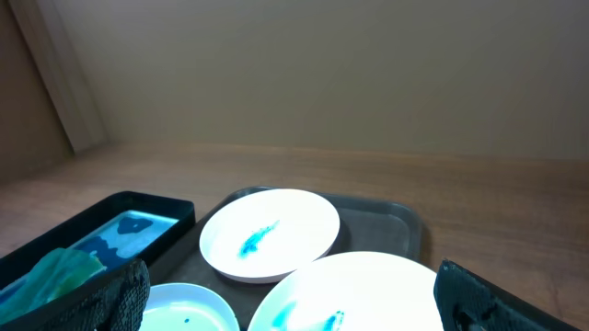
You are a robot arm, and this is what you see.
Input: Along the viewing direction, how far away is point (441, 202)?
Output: The depth is 43.2 centimeters.
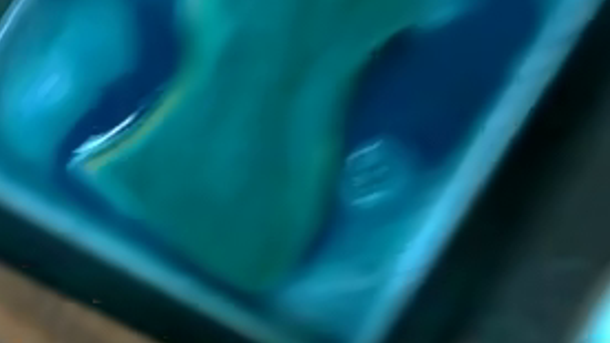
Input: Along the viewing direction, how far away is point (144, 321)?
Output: The depth is 25.2 centimeters.
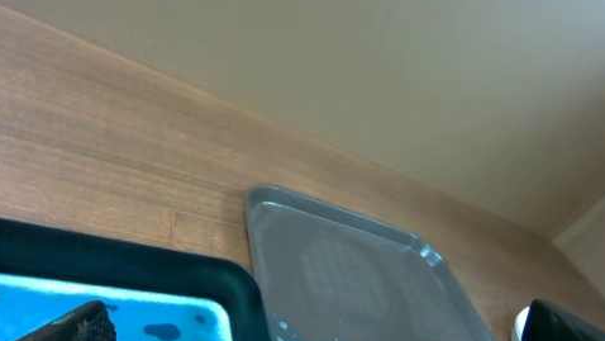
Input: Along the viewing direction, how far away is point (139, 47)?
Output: The depth is 55.6 centimeters.
